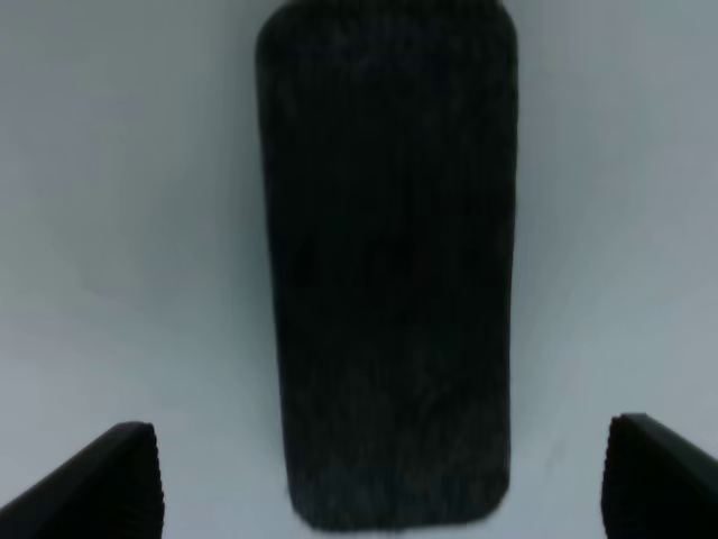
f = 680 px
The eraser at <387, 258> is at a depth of 14.3 centimeters.
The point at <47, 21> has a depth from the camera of 13.8 centimeters.
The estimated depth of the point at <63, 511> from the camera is 8.9 centimeters.
